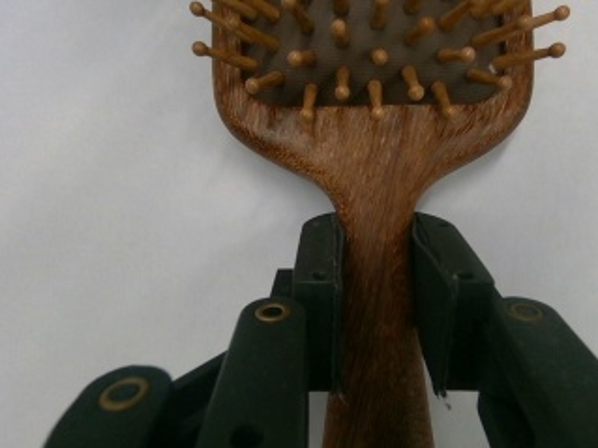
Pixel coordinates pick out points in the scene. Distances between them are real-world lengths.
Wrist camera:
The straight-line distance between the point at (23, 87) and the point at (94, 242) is 0.054 m.
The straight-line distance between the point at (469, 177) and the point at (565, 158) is 0.028 m.
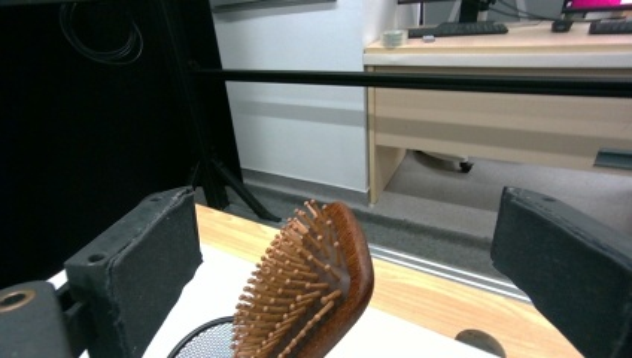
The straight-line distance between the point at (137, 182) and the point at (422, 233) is 1.294 m.
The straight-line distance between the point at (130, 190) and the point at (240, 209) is 0.515 m.
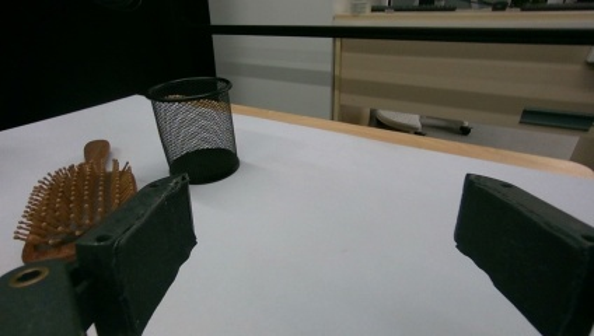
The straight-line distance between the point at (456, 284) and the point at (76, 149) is 0.488 m.
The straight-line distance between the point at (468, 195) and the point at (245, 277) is 0.170 m.
